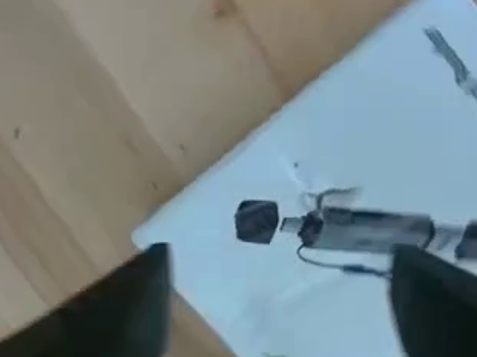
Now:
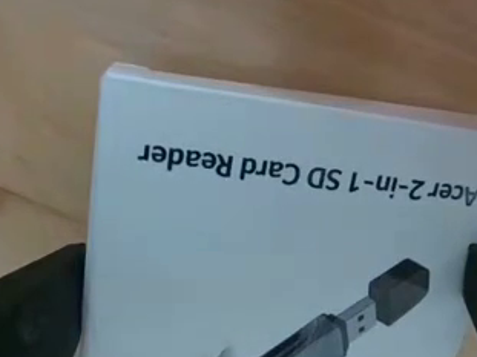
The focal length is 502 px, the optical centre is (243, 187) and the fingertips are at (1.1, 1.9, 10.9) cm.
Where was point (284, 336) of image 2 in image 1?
[396, 210]
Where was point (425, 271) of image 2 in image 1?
out of view
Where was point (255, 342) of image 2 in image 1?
[377, 199]
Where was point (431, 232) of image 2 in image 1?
out of view
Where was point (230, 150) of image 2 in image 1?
[472, 69]
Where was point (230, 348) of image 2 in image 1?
[359, 190]
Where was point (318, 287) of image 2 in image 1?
[444, 199]
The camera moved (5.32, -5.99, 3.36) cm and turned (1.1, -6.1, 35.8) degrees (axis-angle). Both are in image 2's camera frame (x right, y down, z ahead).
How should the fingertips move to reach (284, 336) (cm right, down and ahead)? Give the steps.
Match in image 1: (396, 210)
Lens distortion: small
With the camera's turn undone = (396, 210) rotated by (-1.1, 6.1, -35.8) degrees = (440, 106)
Disparity in y = 106 − 336 = -230 px
Pixels from centre = 106 − 187 = -81 px
Depth = (focal length × move down − pixels from centre × move ahead) / disparity = (502 × (-5.99) − (-81) × 3.36) / (-230) = (-3006.98 − (-272.16)) / (-230) = -2734.82 / (-230) = 11.9 cm
Right of the camera = (x − centre x) × depth / focal length = (284 − 243) × 11.9 / 502 = 1.0 cm
Down from the camera = (y − centre y) × depth / focal length = (336 − 187) × 11.9 / 502 = 3.5 cm
Offset = (right, down, depth) − fingertips = (1.0, 3.5, 11.9) − (1.1, 1.9, 10.9) = (-0.1, 1.6, 1.0) cm
Would closing now pinch that exact spot? no
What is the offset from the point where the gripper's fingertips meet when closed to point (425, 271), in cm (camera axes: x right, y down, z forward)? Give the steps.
Match in image 1: out of view, so can't triangulate
Depth ≈ 10.8 cm
Right of the camera = (x − centre x) × depth / focal length = (425 − 243) × 10.8 / 502 = 3.9 cm
Down from the camera = (y − centre y) × depth / focal length = (271 − 187) × 10.8 / 502 = 1.8 cm
Offset = (right, down, depth) − fingertips = (3.9, 1.8, 10.8) − (1.1, 1.9, 10.9) = (2.8, -0.1, -0.1) cm
Would closing now pinch that exact spot? maybe
